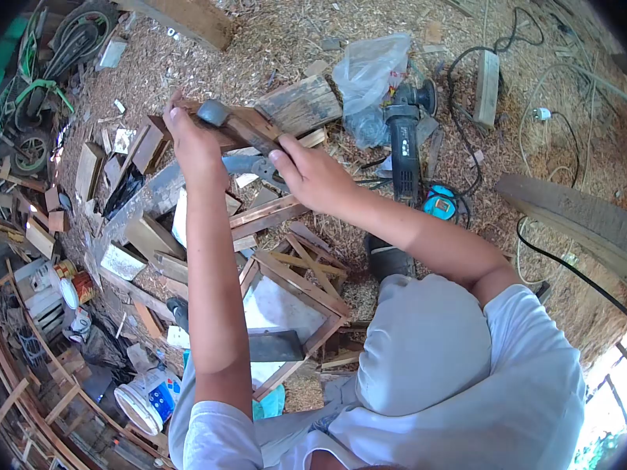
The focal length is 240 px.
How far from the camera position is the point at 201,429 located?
184 millimetres

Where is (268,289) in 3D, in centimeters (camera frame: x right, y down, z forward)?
(-8.3, 10.0, 42.9)

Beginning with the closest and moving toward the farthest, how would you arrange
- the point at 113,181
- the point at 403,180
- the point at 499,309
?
1. the point at 499,309
2. the point at 403,180
3. the point at 113,181

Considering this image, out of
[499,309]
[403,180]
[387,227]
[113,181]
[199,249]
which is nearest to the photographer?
[499,309]

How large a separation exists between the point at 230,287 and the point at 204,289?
0.03m

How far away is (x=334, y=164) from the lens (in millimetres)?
327

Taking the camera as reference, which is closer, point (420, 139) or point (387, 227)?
point (387, 227)

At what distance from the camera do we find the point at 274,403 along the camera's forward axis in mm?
749

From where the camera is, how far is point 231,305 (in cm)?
28.2

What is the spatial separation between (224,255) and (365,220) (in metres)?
0.19

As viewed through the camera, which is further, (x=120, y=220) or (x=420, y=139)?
(x=120, y=220)

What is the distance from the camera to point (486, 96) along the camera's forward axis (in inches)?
14.03

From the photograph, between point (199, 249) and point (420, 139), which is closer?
point (199, 249)

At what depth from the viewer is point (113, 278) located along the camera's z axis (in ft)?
2.82

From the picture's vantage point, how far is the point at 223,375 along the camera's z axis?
10.51 inches

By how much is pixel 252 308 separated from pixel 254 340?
0.07m

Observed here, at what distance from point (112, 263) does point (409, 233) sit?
1.05 m

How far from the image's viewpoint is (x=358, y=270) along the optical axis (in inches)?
25.27

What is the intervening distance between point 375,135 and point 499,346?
0.47 m

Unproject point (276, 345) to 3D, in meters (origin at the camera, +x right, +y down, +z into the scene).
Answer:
(-0.072, 0.213, 0.428)

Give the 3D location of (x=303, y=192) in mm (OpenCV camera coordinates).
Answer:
(-13, -56, 319)

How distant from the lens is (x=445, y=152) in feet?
1.59

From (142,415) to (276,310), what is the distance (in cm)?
100.2
